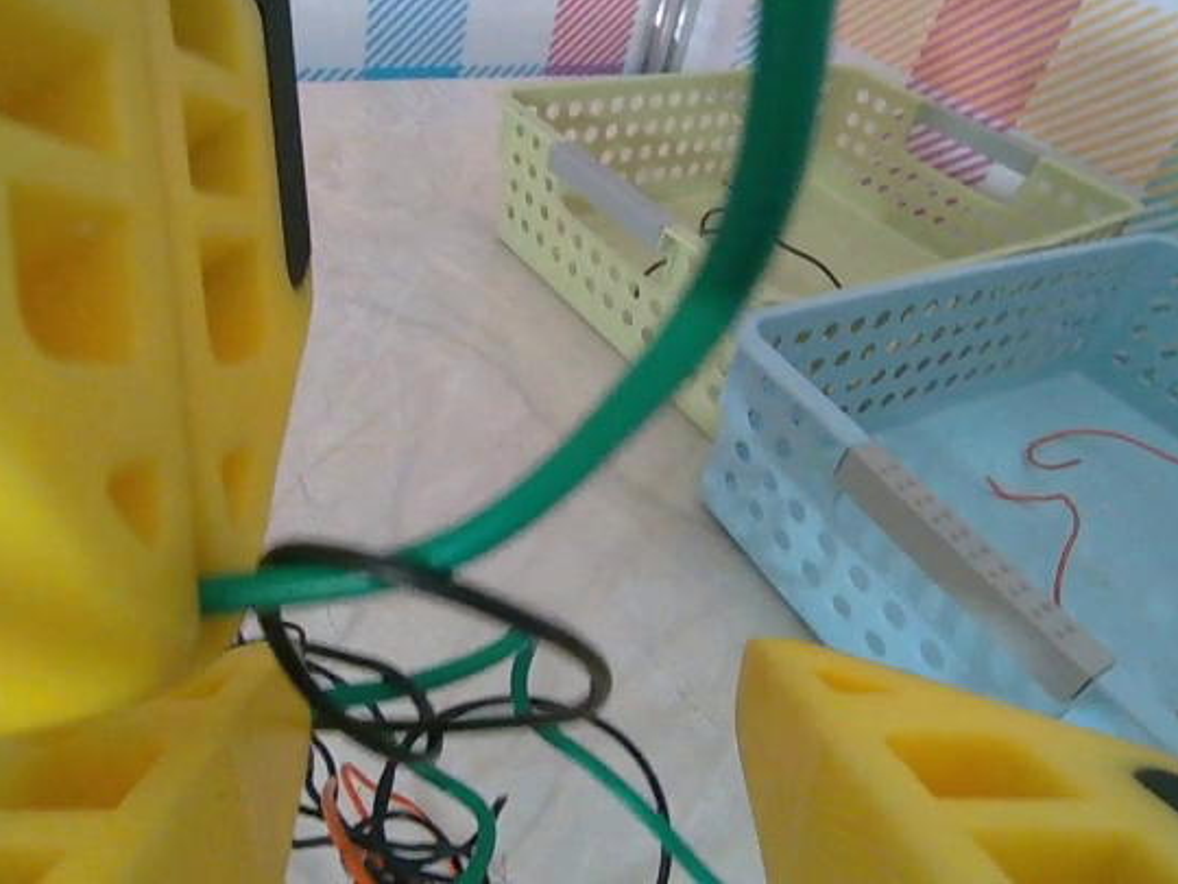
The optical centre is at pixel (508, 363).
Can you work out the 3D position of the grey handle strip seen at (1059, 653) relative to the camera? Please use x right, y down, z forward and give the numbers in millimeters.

(129, 68, 200)

